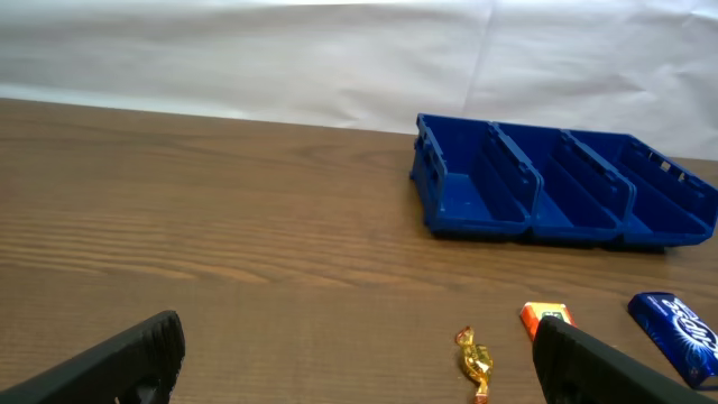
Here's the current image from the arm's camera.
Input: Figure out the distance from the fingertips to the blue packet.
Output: about 0.324m
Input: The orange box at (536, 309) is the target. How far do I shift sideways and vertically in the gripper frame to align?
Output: 0.147m right, then 0.144m down
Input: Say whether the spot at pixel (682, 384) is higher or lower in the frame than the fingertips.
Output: lower
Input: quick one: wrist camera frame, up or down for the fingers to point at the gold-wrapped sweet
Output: down
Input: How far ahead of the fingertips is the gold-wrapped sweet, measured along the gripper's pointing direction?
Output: about 0.118m
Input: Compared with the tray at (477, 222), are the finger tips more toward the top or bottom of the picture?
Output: bottom
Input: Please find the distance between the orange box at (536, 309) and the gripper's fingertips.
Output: about 0.269m
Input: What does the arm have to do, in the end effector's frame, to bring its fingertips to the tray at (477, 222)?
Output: 0.112m right, then 0.109m down, then 0.259m forward
